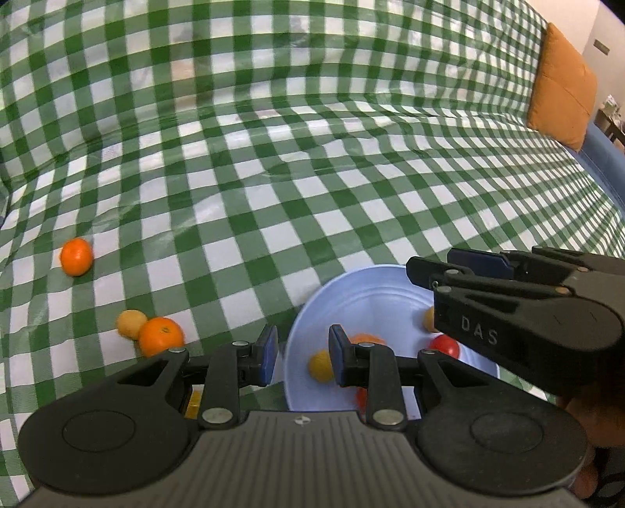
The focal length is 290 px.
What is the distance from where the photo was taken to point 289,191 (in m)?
0.336

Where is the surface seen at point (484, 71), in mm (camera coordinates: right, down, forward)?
(454, -477, 514)

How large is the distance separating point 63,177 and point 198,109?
0.237 metres

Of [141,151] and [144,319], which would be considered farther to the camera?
[141,151]

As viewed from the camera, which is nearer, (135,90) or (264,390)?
(264,390)

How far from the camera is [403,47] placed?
16.84 inches

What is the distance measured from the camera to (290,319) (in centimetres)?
25.7

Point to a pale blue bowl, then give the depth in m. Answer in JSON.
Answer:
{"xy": [371, 301], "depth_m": 0.267}

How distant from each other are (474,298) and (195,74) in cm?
44.3

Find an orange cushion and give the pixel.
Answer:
[563,82]

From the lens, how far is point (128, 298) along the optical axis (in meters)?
0.239

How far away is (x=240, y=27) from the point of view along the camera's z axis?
0.320 metres

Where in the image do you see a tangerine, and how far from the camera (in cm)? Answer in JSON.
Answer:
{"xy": [77, 257], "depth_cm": 22.4}

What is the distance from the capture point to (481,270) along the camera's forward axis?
0.174m

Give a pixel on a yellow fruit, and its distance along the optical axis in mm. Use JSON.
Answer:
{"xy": [132, 323], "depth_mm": 208}

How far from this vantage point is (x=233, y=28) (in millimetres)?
317

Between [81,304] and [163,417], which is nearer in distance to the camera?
[163,417]

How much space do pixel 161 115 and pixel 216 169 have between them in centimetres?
15.0

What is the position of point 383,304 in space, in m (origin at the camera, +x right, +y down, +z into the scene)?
(0.075, 0.043, 0.268)

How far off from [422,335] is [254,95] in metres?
0.426

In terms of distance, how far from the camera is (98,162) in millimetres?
326
